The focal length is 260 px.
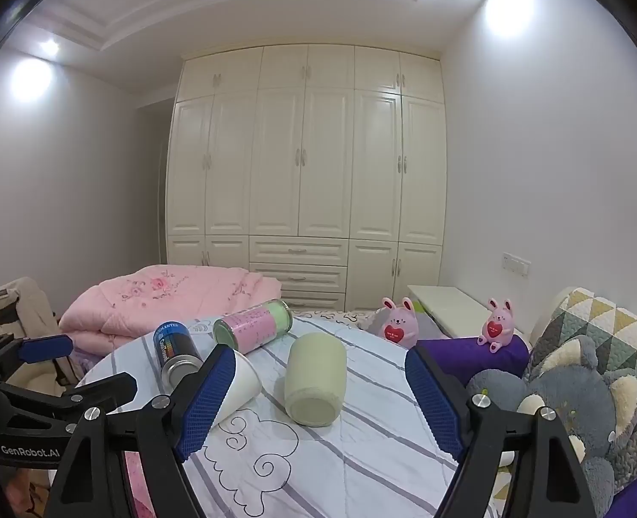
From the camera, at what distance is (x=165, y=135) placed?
2.88m

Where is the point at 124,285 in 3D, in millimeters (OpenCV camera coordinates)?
(-931, 105, 1009)

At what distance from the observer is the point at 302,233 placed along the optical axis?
6.641 ft

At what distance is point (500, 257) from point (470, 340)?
2.498ft

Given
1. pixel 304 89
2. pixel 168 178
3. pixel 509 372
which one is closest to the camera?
pixel 509 372

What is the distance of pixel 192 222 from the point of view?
2.03 meters

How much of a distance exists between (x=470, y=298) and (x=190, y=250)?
85.47 inches

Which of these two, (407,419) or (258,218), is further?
(258,218)

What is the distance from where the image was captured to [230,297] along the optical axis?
1189 millimetres

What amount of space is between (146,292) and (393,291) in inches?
69.01

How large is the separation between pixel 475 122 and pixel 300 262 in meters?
1.67

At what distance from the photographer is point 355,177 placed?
1.94 metres

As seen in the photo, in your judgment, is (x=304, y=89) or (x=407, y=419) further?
(x=304, y=89)

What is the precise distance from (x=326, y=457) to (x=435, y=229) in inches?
80.90

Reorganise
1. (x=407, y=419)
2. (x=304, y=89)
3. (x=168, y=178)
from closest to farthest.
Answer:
(x=407, y=419)
(x=304, y=89)
(x=168, y=178)

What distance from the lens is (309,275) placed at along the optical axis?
6.801 feet

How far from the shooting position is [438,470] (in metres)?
0.17

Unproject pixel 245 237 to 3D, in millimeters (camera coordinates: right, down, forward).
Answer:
(-575, -175, 2036)

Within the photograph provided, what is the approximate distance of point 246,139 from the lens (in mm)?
1898

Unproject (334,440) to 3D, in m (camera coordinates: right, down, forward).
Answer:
(0.017, 0.188, 0.229)

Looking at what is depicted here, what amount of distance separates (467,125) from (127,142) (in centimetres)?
340.8

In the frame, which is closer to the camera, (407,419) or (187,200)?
(407,419)

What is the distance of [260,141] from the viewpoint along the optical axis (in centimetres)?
190.1
